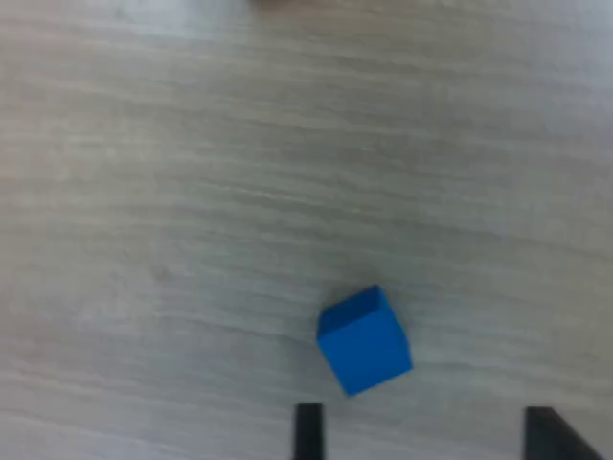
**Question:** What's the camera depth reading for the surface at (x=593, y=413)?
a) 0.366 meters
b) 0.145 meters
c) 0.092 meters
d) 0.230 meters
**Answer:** d

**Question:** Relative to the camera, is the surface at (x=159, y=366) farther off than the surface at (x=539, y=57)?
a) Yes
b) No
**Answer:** a

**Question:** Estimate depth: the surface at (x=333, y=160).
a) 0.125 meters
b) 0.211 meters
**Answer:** b

